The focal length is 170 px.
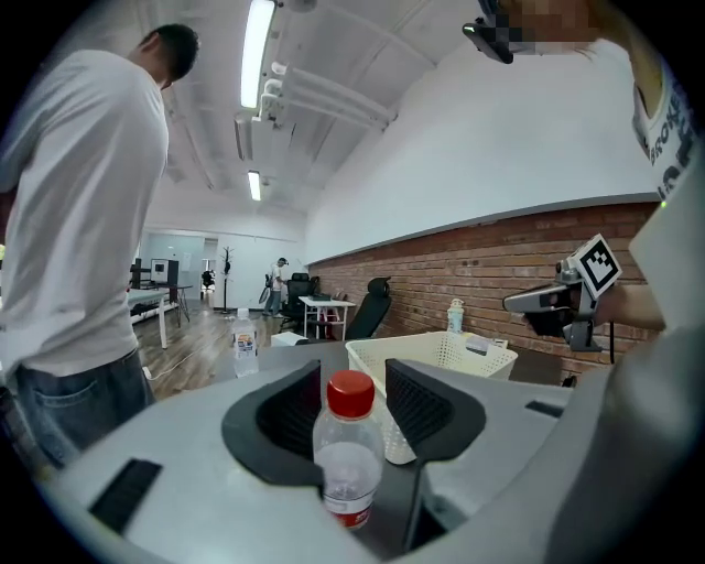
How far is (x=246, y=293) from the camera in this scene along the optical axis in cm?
408.6

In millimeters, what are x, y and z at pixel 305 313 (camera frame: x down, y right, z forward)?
(522, -747, 2529)

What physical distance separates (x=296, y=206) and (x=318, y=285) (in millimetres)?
2619

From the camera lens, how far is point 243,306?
4056 millimetres

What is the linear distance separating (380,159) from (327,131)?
113.7 cm

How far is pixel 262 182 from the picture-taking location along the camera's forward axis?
9.468ft

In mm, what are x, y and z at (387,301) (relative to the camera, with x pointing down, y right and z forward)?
(157, 251, 1214)

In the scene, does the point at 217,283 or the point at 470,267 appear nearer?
the point at 470,267

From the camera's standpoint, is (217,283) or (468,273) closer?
(468,273)

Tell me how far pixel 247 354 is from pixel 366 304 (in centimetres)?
121.9

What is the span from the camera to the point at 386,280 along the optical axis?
1.346 meters

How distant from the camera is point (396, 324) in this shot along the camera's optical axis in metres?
1.466

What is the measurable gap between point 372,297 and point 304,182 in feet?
10.610

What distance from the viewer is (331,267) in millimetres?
3055

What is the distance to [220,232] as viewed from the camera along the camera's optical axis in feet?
12.205

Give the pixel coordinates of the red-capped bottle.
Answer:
(349, 463)

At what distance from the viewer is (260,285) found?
4.276 m
